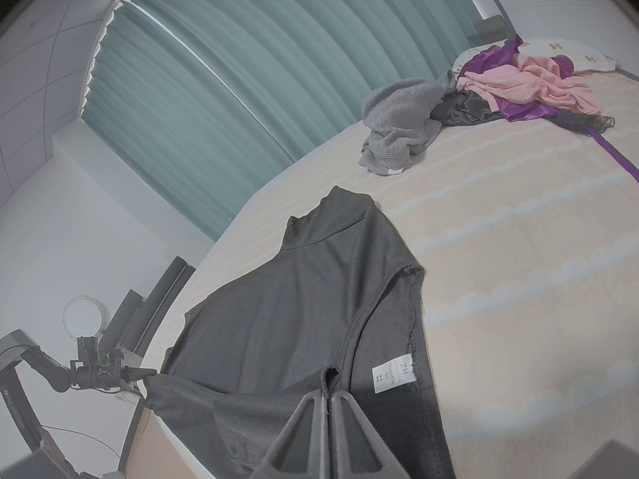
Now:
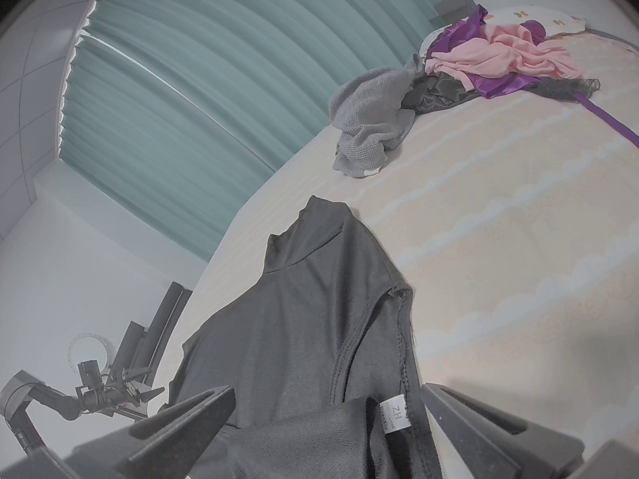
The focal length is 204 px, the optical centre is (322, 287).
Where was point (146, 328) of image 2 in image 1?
[145, 298]
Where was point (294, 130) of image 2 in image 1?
[320, 124]
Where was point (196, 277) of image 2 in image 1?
[203, 253]
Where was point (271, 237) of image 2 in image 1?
[291, 218]
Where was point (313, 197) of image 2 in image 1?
[336, 188]
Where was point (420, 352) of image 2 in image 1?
[426, 321]
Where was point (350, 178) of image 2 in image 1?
[374, 175]
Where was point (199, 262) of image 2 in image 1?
[206, 240]
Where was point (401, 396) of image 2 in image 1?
[408, 355]
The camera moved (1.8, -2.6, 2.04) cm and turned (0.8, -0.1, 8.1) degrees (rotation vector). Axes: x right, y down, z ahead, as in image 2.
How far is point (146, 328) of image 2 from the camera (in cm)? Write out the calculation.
Same point in image 1: (145, 298)
Lens distortion: too large to triangulate
Depth by eye ≈ 175.8 cm
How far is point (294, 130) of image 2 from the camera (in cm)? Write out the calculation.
Same point in image 1: (320, 124)
Lens distortion: too large to triangulate
Depth by eye ≈ 118.8 cm
